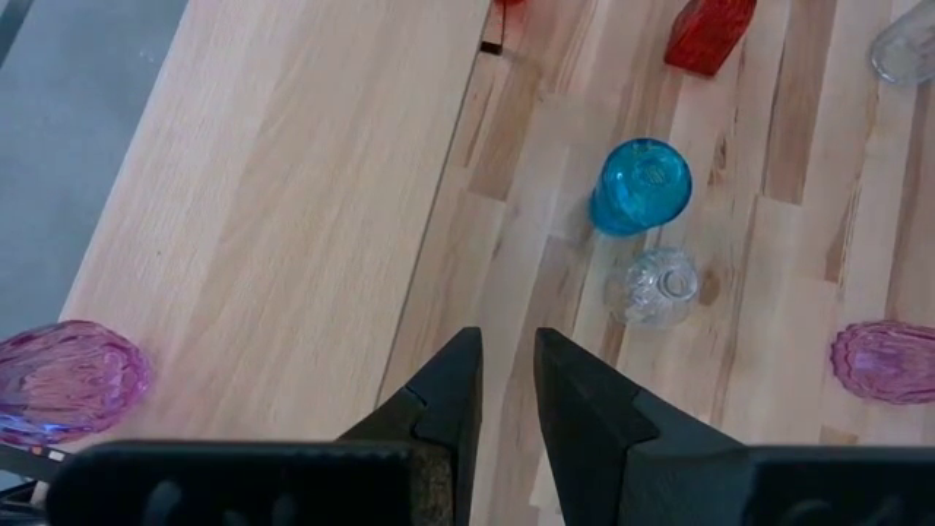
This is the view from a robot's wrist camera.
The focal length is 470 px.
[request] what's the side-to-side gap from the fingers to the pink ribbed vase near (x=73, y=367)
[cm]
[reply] Best guess: 20.2 centimeters to the left.
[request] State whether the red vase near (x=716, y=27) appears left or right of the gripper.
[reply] Right, judging by the image.
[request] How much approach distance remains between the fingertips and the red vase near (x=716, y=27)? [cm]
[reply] 36.4 centimeters forward.
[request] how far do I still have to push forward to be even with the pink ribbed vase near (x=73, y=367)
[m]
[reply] About 0.098 meters.
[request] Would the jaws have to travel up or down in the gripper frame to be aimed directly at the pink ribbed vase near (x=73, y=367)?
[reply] Go down.
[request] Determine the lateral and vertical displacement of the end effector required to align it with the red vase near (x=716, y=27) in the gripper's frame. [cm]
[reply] The gripper should go 20.5 centimeters to the right and 11.3 centimeters up.
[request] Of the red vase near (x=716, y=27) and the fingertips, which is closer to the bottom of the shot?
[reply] The fingertips are nearer the bottom of the shot than the red vase near (x=716, y=27).
